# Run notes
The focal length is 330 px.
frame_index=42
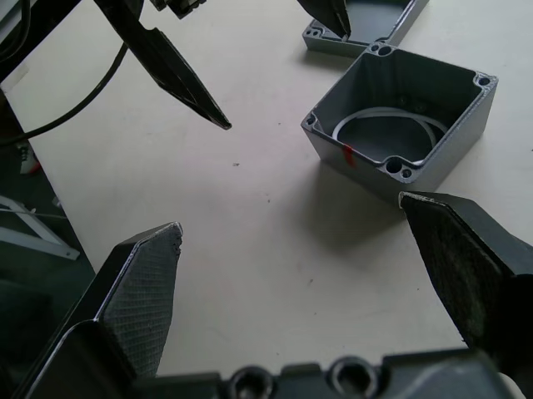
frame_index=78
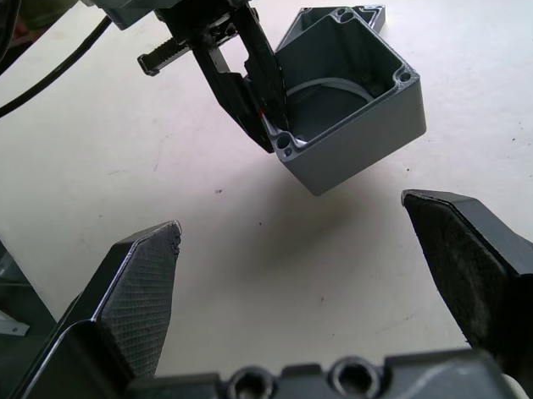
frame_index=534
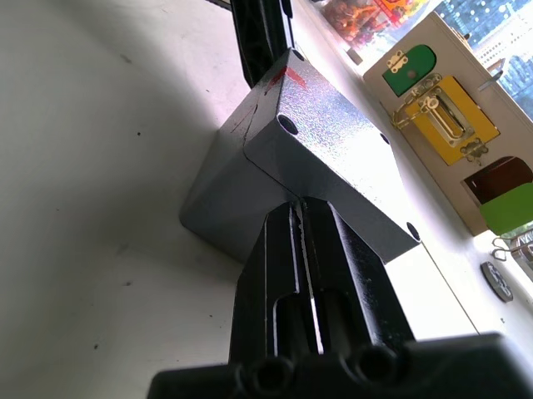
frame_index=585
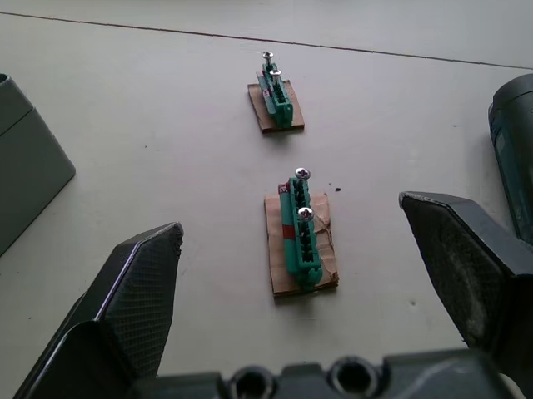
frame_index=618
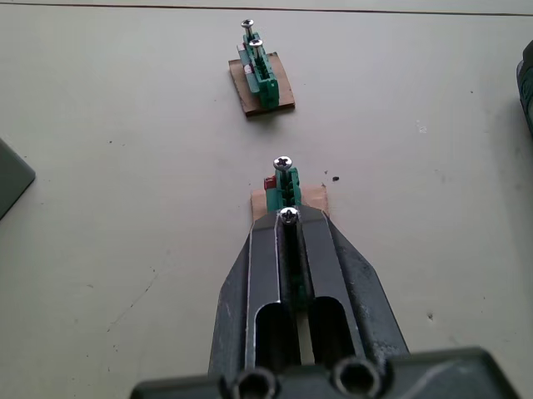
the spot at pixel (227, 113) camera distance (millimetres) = 156
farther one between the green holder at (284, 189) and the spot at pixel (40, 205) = spot at pixel (40, 205)
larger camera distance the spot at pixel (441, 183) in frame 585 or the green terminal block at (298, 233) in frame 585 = spot at pixel (441, 183) in frame 585
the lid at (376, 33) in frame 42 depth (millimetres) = 239
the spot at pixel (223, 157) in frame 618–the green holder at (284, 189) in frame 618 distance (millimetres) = 45
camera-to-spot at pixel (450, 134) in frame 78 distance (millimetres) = 192
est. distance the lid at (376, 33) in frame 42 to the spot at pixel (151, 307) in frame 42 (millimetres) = 244
